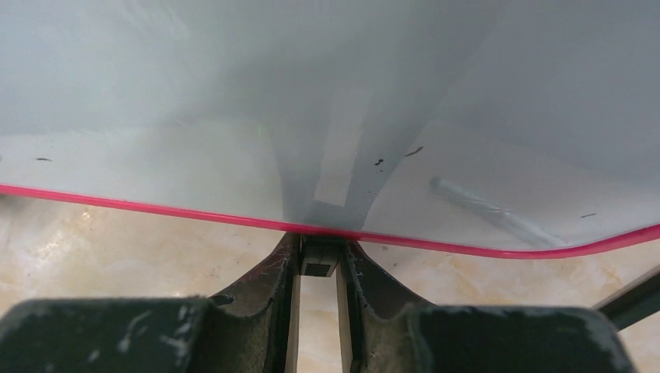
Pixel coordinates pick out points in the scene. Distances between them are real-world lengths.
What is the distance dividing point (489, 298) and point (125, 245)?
175 millimetres

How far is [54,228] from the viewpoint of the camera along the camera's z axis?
0.150 metres

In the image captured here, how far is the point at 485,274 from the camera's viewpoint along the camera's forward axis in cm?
16.0

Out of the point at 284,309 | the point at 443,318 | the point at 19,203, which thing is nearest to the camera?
the point at 443,318

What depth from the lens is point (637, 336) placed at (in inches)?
6.80

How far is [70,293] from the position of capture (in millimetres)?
161

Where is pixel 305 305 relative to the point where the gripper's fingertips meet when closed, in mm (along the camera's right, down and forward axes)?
(-8, 37, 15)

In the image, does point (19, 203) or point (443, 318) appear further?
point (19, 203)

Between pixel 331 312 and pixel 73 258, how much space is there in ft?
0.408

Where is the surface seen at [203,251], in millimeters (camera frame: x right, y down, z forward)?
(-58, 29, 154)

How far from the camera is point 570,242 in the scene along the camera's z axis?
0.155m

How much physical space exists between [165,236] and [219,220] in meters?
0.028

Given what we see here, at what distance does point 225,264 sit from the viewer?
0.156m

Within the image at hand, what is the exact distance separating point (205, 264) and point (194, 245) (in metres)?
0.010

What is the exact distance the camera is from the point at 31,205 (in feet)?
0.480

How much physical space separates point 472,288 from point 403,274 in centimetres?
3.5

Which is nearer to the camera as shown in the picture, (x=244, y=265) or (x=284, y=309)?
(x=284, y=309)

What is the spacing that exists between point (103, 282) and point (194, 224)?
0.186 feet

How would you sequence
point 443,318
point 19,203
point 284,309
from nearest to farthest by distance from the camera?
point 443,318 → point 284,309 → point 19,203

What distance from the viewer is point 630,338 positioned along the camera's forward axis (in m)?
0.173

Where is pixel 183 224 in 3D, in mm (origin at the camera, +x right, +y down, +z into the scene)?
(-66, 16, 149)

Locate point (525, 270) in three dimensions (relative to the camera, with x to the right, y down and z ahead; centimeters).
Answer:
(9.3, 3.9, 15.9)

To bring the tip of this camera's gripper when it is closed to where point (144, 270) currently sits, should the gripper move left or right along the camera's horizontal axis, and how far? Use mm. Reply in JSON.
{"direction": "left", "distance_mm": 84}

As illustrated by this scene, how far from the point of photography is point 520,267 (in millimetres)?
159

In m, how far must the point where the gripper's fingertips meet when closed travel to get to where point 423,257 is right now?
0.049
